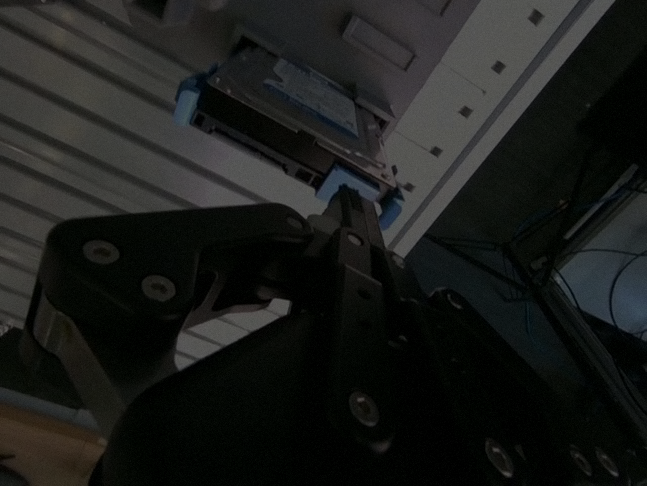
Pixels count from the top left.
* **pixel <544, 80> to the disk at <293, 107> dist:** 0.227 metres
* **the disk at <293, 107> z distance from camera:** 0.203 metres
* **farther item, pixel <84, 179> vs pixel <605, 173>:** Pixel <605, 173>
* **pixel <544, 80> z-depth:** 0.313 metres
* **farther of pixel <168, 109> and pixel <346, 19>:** Pixel <168, 109>
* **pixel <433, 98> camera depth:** 0.322 metres
